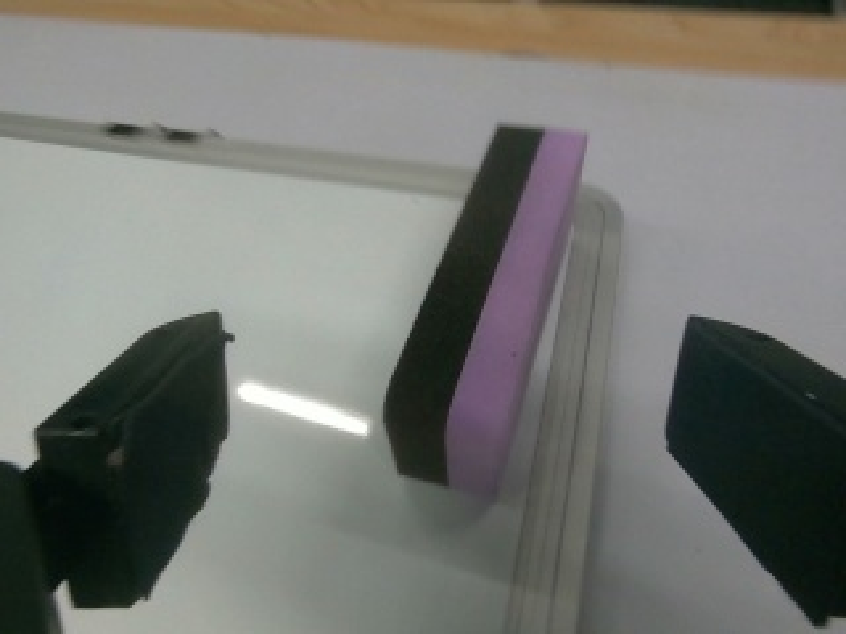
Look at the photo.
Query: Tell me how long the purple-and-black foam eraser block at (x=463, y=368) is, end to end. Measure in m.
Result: about 0.111 m
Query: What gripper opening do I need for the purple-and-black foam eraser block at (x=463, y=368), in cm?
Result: about 2.9 cm
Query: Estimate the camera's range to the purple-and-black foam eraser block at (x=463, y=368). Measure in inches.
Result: about 5.3 in
